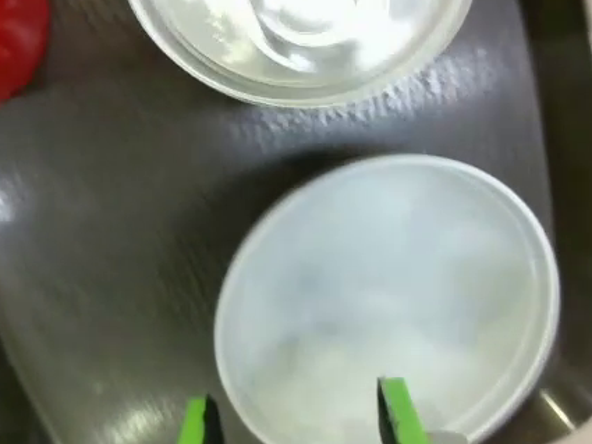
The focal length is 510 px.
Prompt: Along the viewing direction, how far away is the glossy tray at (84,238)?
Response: It's about 178 mm away.

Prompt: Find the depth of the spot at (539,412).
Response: Around 226 mm.

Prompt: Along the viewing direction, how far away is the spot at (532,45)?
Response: 183 mm, roughly.

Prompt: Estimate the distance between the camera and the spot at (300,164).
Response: Looks like 187 mm.

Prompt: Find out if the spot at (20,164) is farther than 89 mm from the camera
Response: Yes

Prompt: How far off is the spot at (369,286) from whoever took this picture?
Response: Somewhere near 197 mm.

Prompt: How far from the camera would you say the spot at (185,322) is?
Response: Approximately 194 mm.

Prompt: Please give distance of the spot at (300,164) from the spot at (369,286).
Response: ~55 mm

